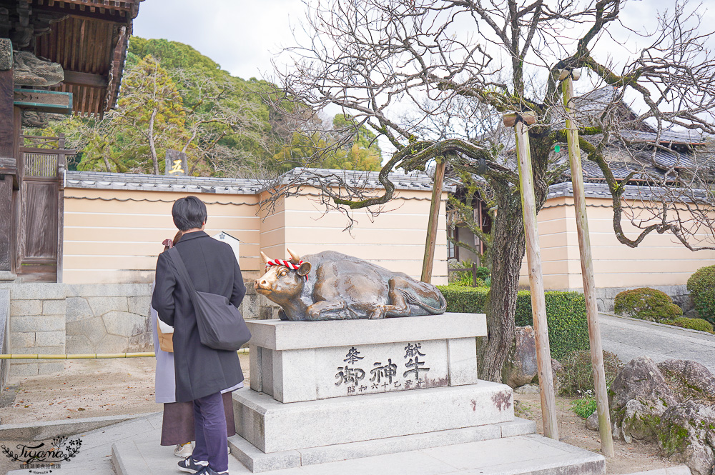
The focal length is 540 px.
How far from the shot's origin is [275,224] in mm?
11305

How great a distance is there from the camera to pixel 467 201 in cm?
1502

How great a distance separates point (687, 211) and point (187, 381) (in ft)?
43.3

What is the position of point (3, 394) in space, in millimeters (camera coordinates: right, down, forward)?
(-4644, 2062, 7016)

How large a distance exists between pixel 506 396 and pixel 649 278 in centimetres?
969

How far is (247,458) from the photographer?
12.6 feet

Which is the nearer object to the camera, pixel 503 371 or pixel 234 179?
pixel 503 371

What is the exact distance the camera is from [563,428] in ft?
19.2

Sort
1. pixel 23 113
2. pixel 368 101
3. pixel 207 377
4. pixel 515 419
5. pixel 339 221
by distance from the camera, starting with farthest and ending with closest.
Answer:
pixel 339 221, pixel 23 113, pixel 368 101, pixel 515 419, pixel 207 377

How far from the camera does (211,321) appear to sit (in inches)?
133

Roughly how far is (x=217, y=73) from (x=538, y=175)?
2247 cm

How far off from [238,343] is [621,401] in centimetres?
444

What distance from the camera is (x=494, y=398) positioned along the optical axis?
470cm

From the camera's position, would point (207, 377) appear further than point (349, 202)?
No

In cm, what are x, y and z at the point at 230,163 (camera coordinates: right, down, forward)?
(-499, -293, 2106)

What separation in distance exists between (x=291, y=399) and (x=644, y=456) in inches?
134

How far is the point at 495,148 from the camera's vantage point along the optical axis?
6953 millimetres

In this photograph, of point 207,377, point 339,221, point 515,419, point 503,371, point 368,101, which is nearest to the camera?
point 207,377

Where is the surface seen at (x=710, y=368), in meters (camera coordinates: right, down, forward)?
(5.05, 1.87, 7.65)

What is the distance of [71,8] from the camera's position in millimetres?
6914

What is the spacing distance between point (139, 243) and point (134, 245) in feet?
0.37

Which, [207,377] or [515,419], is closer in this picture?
[207,377]

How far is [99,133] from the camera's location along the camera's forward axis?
18.8 meters
